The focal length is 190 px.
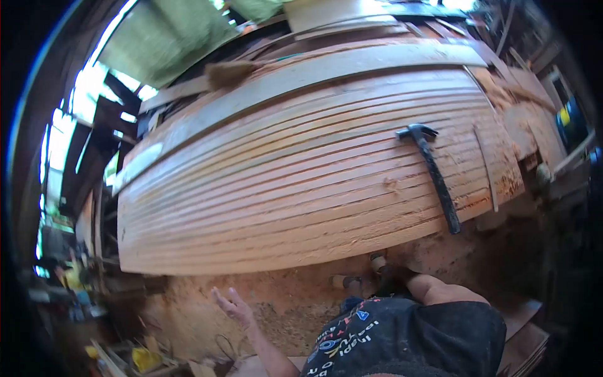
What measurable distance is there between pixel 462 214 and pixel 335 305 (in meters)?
1.062

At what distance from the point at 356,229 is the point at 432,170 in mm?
270

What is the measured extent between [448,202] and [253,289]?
1.455 metres

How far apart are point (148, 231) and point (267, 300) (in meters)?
1.007

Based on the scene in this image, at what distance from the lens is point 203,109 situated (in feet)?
2.337

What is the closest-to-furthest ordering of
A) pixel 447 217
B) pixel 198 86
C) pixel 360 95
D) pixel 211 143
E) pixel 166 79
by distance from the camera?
pixel 447 217 < pixel 360 95 < pixel 211 143 < pixel 198 86 < pixel 166 79

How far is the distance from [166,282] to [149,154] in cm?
139.1

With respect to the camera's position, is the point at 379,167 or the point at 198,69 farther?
the point at 198,69

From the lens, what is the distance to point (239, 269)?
516 mm

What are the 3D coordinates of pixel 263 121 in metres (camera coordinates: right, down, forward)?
(-0.151, -0.251, 0.624)

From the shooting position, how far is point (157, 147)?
74.4 cm

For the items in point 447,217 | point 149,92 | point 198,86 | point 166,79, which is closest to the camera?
point 447,217

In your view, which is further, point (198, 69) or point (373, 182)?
point (198, 69)

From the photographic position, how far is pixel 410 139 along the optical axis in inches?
18.97

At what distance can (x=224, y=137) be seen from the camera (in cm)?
64.6

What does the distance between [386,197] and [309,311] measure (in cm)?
109.1

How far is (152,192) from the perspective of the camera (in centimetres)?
66.5

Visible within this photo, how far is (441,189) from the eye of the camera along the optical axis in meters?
0.426

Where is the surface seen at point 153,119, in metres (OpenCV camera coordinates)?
(-1.145, -0.553, 1.006)

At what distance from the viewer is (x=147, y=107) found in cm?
110.3

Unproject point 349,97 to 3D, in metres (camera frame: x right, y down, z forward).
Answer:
(0.138, -0.318, 0.565)

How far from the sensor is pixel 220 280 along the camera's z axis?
145.9 cm

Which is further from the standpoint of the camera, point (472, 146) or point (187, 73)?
point (187, 73)
